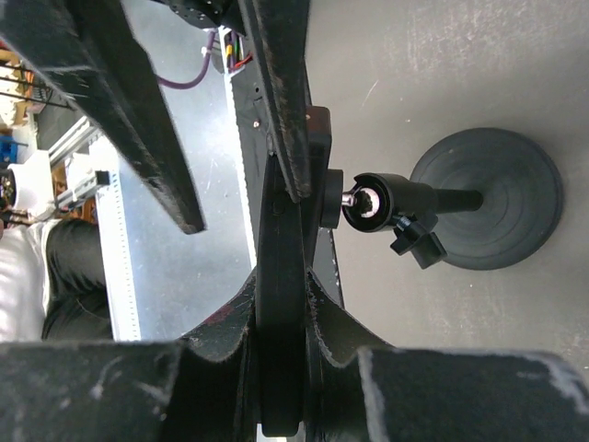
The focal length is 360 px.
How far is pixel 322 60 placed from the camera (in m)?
0.381

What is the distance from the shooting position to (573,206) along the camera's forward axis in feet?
0.825

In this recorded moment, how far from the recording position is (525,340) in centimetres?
27.6

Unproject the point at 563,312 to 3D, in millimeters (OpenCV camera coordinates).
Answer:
(196, 64, 259)

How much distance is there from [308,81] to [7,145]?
4.222m

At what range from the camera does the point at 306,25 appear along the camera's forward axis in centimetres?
7.3

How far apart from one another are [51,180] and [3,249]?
0.864 ft

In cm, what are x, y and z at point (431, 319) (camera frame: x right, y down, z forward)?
(12.3, 8.6, 32.3)

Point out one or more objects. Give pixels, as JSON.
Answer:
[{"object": "thin black slab", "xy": [278, 369]}]

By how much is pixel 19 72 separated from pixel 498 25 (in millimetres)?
3947

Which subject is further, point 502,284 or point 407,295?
point 407,295

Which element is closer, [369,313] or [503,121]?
[503,121]

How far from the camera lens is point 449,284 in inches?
12.24

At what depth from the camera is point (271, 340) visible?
0.077m

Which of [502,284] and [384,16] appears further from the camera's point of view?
[384,16]

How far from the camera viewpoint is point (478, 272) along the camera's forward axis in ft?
0.969

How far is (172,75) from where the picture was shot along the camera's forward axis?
1.836 feet

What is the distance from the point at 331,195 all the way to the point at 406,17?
0.258 m
